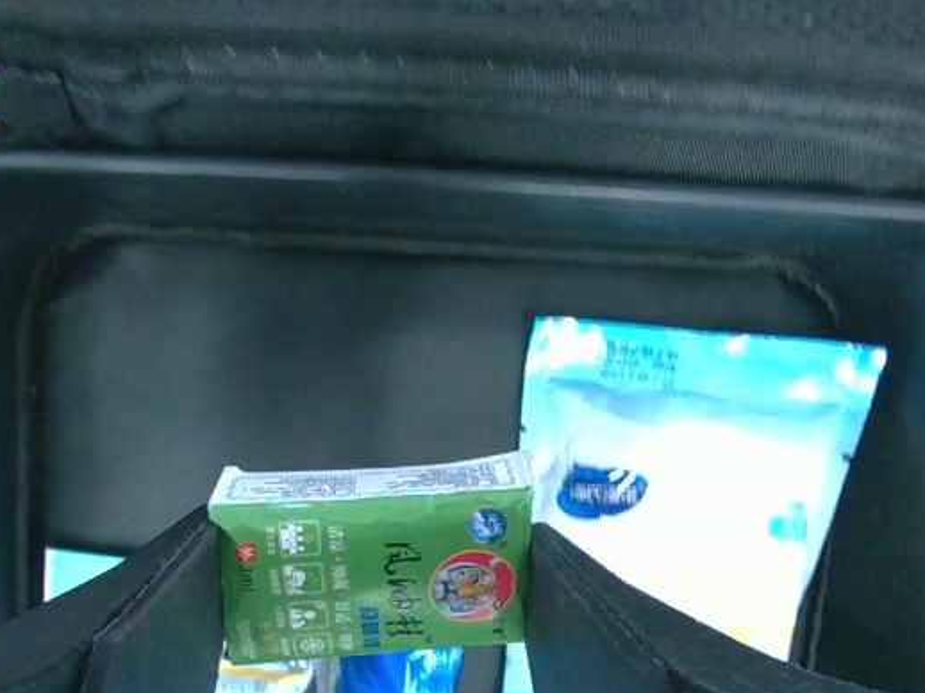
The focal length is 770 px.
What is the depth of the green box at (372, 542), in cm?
14.0
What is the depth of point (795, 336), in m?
0.218
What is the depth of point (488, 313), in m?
0.215
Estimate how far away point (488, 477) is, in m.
0.131
